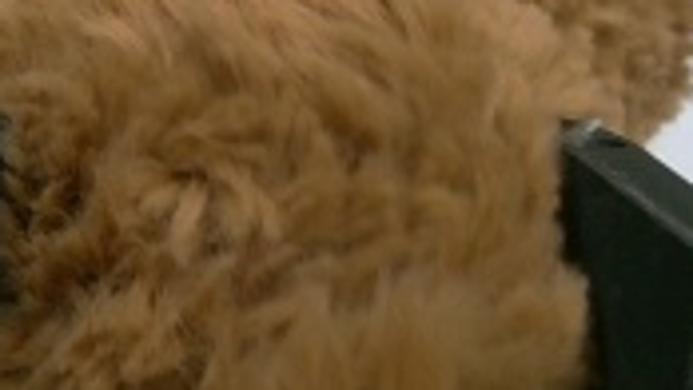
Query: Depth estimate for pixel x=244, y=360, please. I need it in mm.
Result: 75
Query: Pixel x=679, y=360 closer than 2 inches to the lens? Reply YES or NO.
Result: NO.
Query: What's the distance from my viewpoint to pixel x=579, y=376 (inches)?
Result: 3.4
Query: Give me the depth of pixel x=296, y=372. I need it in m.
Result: 0.074
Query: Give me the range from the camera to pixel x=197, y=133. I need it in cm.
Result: 8.0
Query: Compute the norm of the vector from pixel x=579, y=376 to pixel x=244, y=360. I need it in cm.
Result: 3.2
